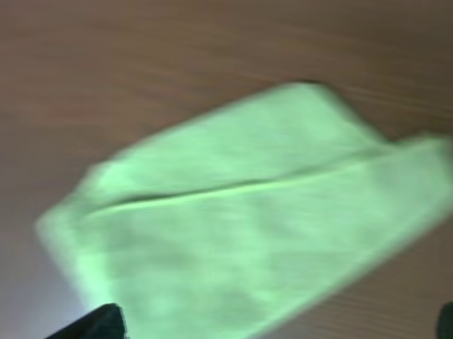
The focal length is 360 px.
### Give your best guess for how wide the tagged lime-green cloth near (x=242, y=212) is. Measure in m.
around 0.176 meters

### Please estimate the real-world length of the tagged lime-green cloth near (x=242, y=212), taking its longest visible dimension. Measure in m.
around 0.272 meters

